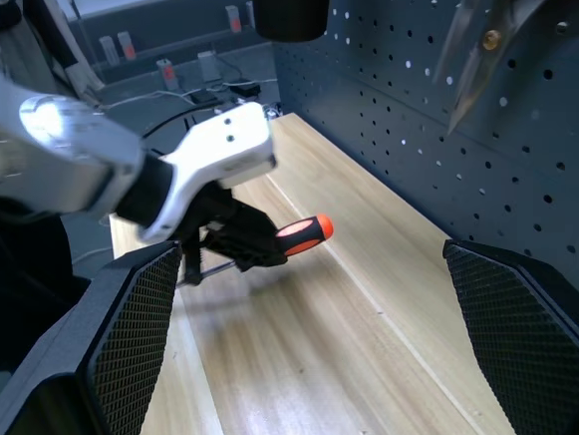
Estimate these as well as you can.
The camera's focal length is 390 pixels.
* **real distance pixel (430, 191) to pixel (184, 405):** 30.3cm.
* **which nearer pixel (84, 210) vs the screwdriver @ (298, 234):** Pixel (84, 210).
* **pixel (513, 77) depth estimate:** 25.3cm.
